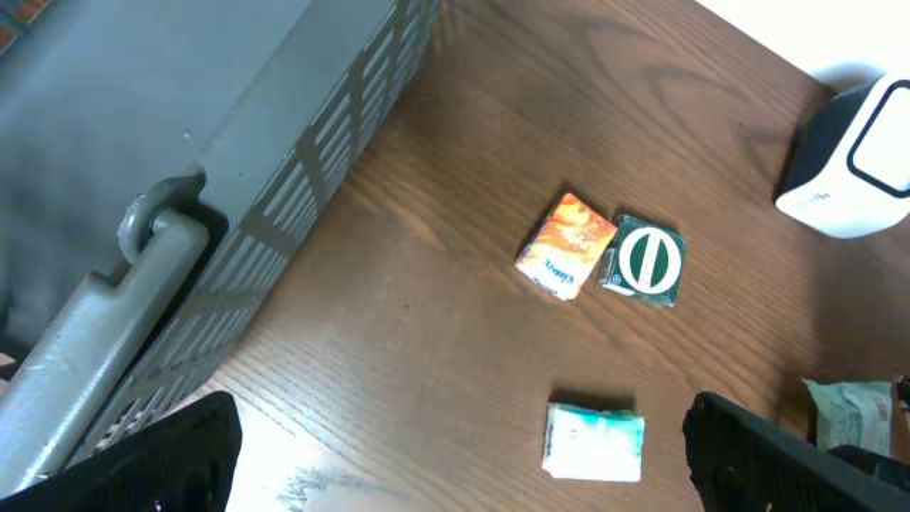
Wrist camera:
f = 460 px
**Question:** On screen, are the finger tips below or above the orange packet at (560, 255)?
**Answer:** below

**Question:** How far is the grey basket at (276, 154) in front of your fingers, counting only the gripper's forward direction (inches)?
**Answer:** 4.1

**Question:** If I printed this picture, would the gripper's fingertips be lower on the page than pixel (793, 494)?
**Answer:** nope

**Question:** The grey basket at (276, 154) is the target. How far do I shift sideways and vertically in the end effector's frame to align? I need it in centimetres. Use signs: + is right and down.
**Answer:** (-6.9, -3.0)

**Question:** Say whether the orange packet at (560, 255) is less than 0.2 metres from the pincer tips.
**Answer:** nope

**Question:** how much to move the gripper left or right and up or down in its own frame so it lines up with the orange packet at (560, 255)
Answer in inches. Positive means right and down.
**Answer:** (3.2, 3.5)

